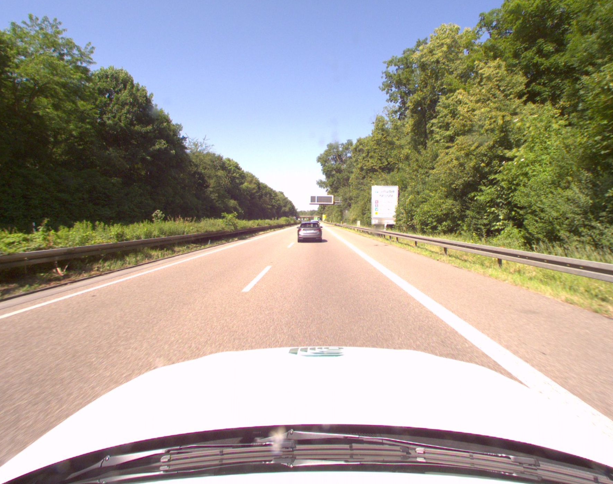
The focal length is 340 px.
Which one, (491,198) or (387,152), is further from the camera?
(387,152)

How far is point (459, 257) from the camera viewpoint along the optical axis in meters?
12.3

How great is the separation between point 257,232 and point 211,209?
4210 centimetres

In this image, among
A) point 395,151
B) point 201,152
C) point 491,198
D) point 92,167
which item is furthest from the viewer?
point 201,152

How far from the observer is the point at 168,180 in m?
53.6

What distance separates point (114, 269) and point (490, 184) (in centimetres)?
1597

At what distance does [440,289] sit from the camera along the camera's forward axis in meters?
7.24

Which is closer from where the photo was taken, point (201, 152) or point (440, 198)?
point (440, 198)

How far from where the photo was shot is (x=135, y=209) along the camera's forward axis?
44149 mm

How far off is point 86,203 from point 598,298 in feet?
137

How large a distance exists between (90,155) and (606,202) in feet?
167

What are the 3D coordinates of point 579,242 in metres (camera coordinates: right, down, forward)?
(7.74, 0.02, 9.46)

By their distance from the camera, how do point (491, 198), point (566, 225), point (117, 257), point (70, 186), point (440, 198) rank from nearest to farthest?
point (566, 225), point (117, 257), point (491, 198), point (440, 198), point (70, 186)

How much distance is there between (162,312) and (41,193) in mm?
32450

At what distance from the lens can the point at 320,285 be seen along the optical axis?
7874 mm

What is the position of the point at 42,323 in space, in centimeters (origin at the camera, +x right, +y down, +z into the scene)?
(-396, 120, 522)

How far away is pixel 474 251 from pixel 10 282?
40.6 feet

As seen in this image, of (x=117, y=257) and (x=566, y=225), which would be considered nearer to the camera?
(x=566, y=225)

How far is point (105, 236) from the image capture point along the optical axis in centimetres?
1215

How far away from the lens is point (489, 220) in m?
15.5

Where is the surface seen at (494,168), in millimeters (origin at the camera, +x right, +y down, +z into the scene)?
(8621, -3339, 15149)

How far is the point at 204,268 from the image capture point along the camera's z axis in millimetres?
10883

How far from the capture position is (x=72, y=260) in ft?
31.7
